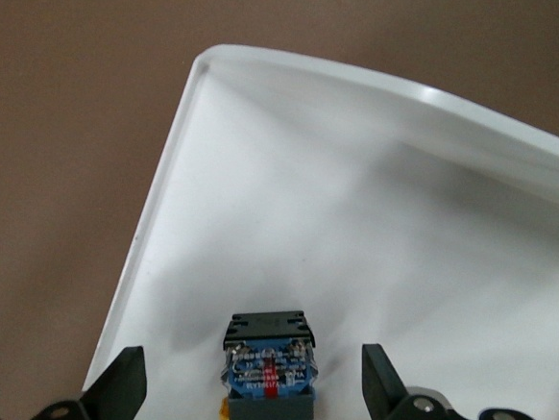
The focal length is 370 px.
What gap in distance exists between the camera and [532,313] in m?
0.17

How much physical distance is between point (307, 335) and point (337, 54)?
0.959 ft

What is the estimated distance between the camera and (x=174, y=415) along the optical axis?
7.09 inches

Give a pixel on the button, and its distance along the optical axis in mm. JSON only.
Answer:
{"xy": [267, 372], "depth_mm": 148}

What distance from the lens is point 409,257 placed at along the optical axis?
6.95 inches

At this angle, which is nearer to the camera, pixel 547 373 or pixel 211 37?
pixel 547 373

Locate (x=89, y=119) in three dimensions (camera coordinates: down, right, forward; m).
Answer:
(-0.087, -0.182, 0.355)

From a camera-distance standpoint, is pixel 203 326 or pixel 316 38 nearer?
pixel 203 326

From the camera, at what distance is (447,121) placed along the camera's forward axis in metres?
0.12

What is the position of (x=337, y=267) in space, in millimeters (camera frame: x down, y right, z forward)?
(28, 28, 179)

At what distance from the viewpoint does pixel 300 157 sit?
0.563 feet

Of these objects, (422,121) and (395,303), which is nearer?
(422,121)

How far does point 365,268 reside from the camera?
0.18 metres

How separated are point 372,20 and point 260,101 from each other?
258 mm

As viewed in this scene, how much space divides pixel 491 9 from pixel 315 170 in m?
0.32

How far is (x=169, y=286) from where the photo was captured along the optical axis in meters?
0.17

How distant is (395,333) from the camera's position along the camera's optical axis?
0.18 metres

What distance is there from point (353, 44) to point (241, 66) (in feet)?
0.85
